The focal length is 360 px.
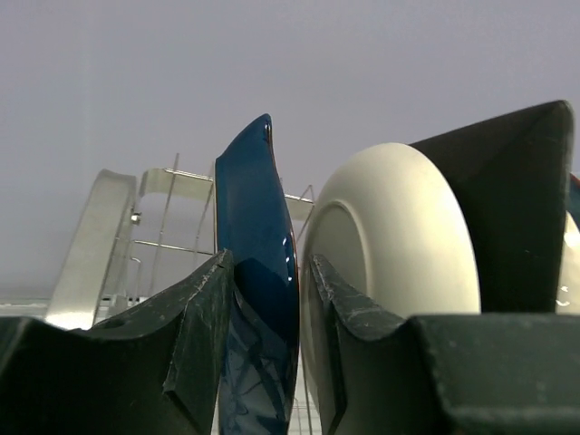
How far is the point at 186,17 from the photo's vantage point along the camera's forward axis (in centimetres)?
29.5

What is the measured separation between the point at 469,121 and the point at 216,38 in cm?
31.7

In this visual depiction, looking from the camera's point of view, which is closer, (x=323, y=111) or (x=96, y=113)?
(x=96, y=113)

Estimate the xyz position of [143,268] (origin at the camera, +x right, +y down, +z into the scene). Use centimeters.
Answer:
(-20.9, 7.1, 53.2)

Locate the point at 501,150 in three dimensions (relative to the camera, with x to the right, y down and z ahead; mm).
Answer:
(96, -31, 155)

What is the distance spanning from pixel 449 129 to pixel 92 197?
0.407 m

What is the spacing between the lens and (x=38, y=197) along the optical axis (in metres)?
0.405

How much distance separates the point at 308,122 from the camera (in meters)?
0.398

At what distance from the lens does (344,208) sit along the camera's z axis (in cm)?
20.2

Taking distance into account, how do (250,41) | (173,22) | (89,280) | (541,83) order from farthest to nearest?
(541,83)
(250,41)
(173,22)
(89,280)

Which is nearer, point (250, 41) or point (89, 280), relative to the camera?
point (89, 280)

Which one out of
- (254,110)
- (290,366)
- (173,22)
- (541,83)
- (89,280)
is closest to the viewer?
(290,366)

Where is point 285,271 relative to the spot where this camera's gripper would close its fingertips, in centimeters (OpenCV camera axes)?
(0.6, 0.3, -1.1)

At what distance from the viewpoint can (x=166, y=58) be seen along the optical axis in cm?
31.7

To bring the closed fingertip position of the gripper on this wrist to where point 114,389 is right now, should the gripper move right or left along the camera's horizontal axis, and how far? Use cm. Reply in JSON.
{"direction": "left", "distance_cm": 2.0}

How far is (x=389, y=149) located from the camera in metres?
0.199

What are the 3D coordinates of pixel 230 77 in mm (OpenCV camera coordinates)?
(-51, -138, 342)

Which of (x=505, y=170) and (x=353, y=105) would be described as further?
(x=353, y=105)

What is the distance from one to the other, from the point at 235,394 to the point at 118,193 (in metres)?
0.129

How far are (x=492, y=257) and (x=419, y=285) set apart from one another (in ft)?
0.114

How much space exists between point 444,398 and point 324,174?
44.1cm

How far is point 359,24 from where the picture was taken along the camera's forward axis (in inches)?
12.79

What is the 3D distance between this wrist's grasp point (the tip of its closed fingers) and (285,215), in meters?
0.020

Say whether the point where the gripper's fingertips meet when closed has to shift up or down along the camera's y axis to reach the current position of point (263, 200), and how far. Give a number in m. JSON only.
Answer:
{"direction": "up", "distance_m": 0.026}

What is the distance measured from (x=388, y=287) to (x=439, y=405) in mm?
133

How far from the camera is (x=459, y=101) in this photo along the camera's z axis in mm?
410

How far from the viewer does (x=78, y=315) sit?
152 mm
